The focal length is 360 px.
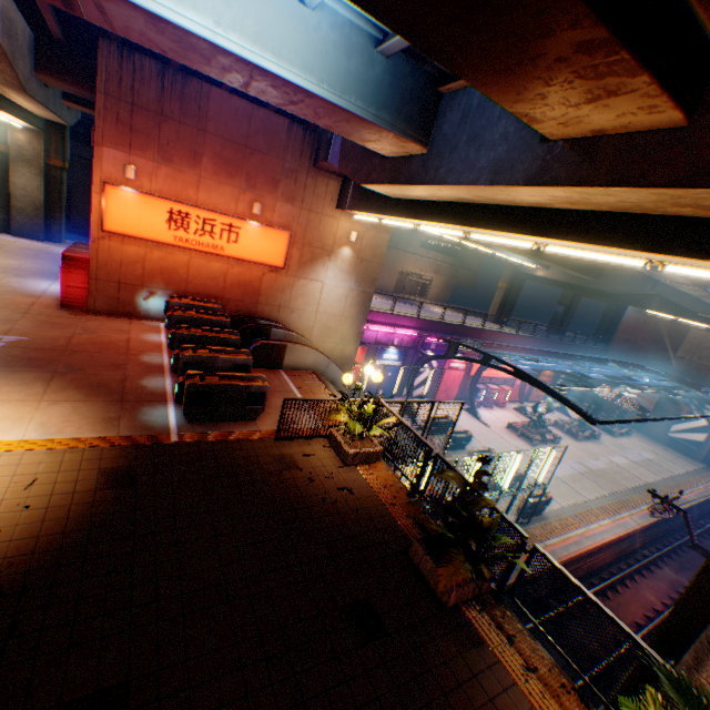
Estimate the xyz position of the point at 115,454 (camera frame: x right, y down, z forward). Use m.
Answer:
(-4.71, 1.96, 7.00)

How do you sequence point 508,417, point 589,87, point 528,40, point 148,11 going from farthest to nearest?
point 508,417 > point 148,11 > point 589,87 > point 528,40

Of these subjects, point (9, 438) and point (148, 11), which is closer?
point (148, 11)

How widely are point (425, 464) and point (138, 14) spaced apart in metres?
9.93

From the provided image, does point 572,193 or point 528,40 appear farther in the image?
point 572,193

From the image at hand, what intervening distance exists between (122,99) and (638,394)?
49183 millimetres

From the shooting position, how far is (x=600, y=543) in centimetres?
1884

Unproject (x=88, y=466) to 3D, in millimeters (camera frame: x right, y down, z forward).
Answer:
(-4909, 2051, 6531)

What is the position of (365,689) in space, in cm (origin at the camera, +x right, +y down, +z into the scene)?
(13, 415, 441)

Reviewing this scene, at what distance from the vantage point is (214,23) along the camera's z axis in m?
6.19

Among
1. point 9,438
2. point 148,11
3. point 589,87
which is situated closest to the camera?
point 589,87

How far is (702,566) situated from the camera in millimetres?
5254

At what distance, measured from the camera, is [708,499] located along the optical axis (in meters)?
28.7

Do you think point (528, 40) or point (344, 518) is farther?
point (344, 518)

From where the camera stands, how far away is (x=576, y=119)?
5383 millimetres

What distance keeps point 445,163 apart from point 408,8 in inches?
183

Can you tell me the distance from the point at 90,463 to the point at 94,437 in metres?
0.80

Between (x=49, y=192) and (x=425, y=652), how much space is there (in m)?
29.3

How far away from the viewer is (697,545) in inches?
429

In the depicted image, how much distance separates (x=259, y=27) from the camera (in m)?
6.48

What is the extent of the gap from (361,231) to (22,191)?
2037 centimetres

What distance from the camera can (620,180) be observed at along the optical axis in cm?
523

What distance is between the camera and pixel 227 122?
13.1m
